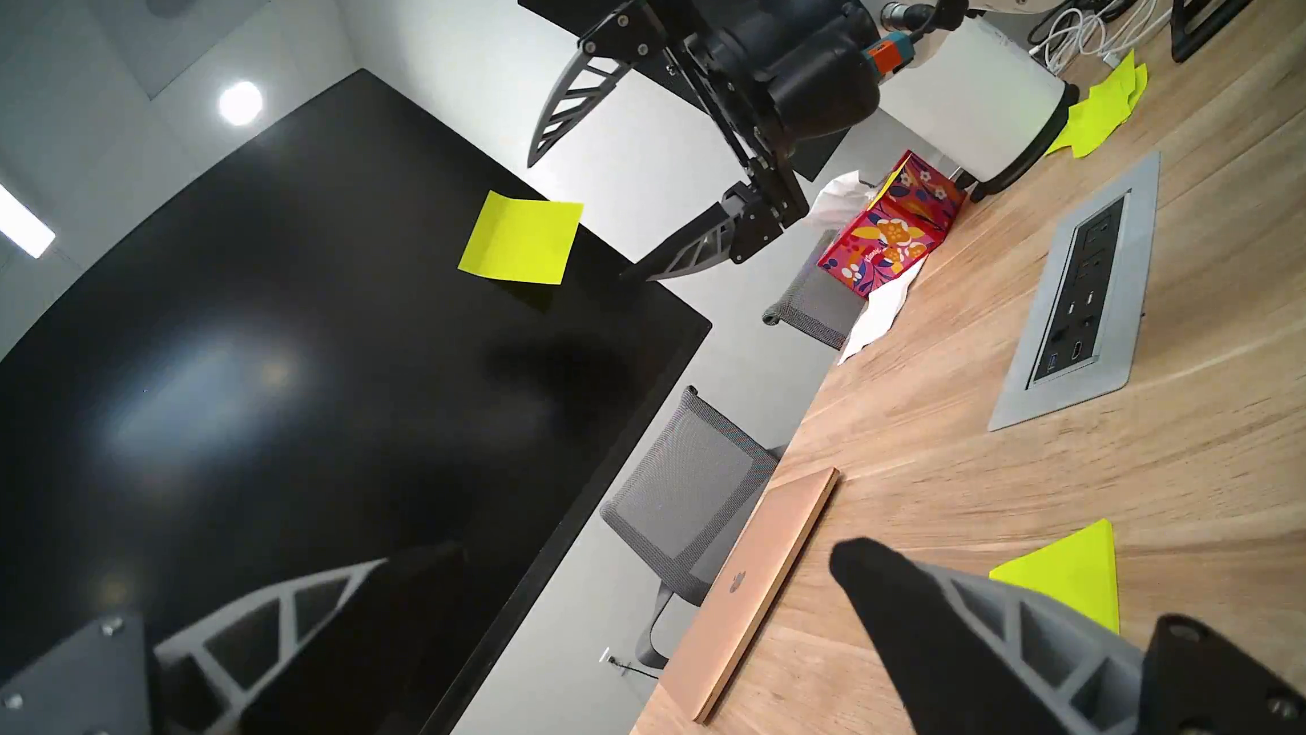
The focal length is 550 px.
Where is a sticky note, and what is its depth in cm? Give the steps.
Pixel: (522, 236)
Edges: (471, 232), (571, 246)
Size in the image = √((571 − 471)² + (246 − 232)²) = 101 px
Physical size ≈ 7.7 cm
Distance from the camera = focal length × physical size ÷ size in the image = 550 × 7.7 ÷ 101 = 41.9 cm
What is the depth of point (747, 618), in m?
0.561
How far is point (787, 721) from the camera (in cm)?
39.9
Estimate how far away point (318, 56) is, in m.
2.086
